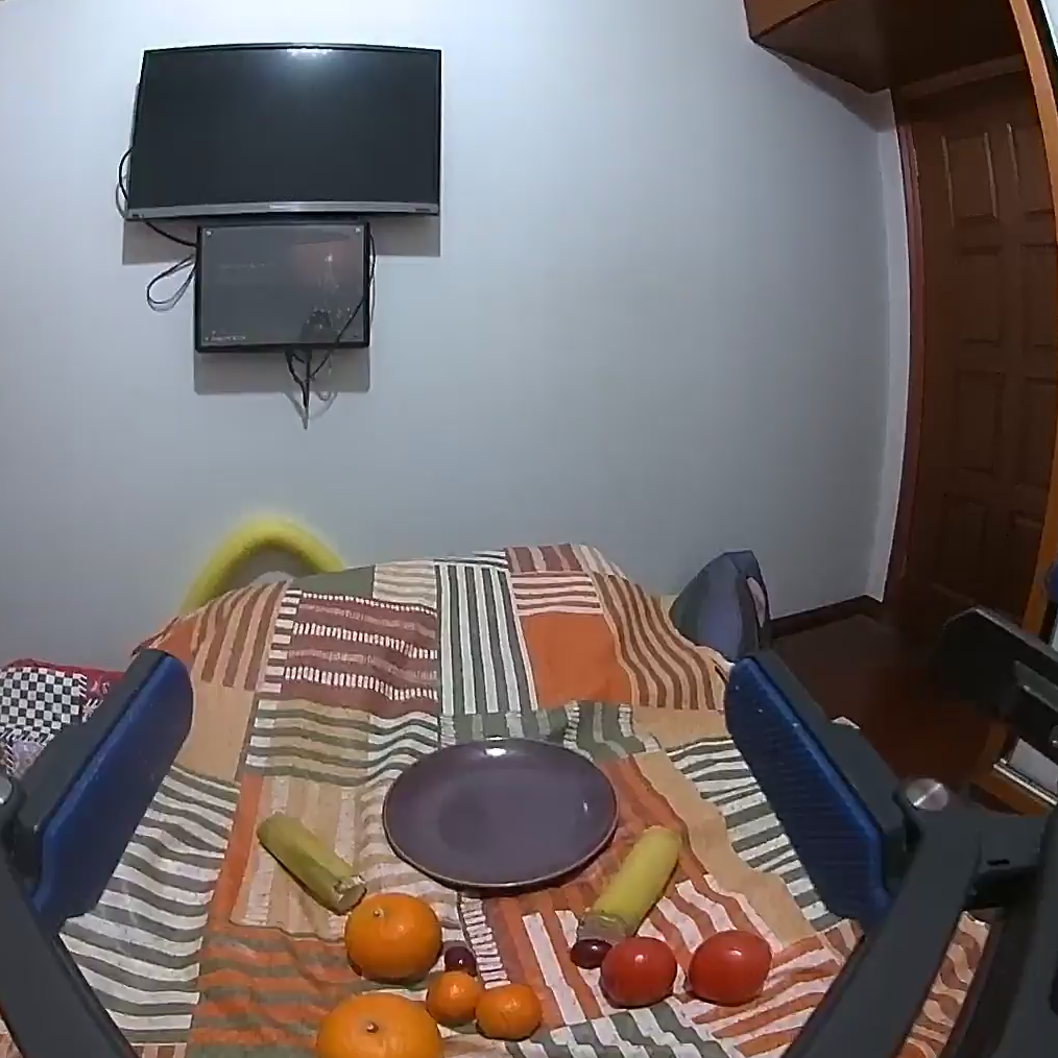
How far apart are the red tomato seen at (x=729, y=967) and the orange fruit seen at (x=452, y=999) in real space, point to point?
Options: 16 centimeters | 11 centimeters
16 centimeters

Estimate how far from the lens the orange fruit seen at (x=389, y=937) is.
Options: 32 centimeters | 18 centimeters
32 centimeters

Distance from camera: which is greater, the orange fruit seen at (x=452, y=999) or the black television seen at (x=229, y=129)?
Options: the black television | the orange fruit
the black television

